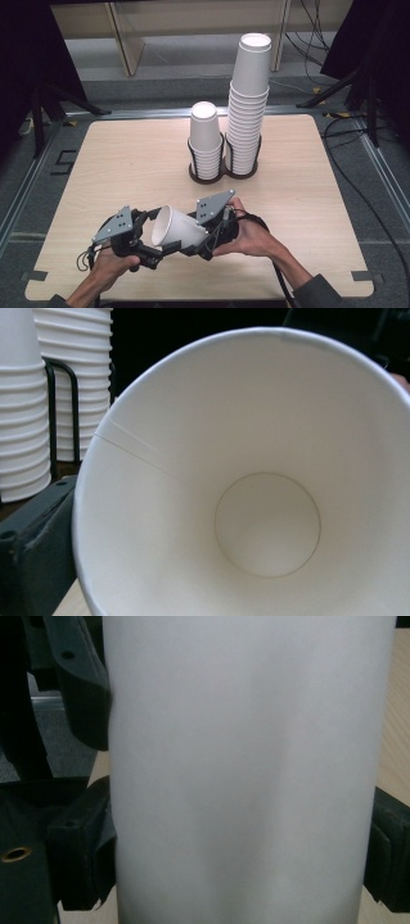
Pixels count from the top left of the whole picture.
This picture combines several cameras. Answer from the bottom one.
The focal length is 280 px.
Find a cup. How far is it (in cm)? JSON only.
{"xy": [243, 770], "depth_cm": 5.4}
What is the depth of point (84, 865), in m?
0.063
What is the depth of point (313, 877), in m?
0.060
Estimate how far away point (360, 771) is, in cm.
6.1
